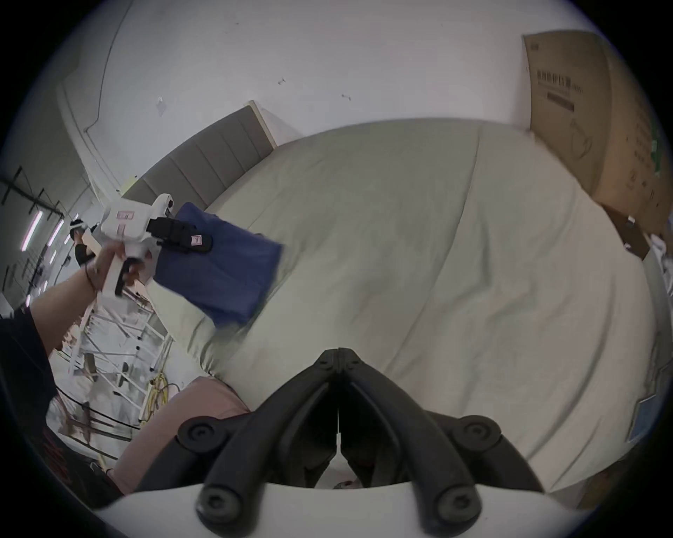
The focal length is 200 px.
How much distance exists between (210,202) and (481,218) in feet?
3.578

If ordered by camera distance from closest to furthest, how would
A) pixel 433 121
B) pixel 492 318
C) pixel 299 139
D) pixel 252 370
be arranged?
pixel 492 318 → pixel 252 370 → pixel 433 121 → pixel 299 139

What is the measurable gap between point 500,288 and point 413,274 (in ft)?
0.405

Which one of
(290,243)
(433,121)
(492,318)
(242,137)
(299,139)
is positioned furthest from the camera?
(299,139)

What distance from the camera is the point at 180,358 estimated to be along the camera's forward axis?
87.6 centimetres

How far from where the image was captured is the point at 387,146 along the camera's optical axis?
552 millimetres

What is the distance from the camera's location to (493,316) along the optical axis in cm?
18.6

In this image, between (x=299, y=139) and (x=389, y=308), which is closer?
(x=389, y=308)

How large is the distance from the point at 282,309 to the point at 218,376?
0.534 ft

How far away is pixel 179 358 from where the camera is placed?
882 millimetres

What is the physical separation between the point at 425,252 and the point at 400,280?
6.1 centimetres

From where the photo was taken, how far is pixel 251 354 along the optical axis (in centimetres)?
26.4

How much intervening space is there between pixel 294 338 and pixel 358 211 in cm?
26.2

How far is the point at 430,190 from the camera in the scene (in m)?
0.351

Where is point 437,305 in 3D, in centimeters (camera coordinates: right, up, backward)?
(12.5, -4.5, -22.1)

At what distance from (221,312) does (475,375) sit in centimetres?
38.4

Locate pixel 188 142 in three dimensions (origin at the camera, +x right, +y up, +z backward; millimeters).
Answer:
(-718, 619, -656)

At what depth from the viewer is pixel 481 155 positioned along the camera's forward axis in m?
0.385

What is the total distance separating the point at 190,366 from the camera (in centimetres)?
81.5

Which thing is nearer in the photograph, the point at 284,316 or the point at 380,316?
the point at 380,316

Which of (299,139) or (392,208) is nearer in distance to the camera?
(392,208)

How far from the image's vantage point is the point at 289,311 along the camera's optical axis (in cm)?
29.0

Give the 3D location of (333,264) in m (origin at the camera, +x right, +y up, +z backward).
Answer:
(-0.004, 0.008, -0.315)
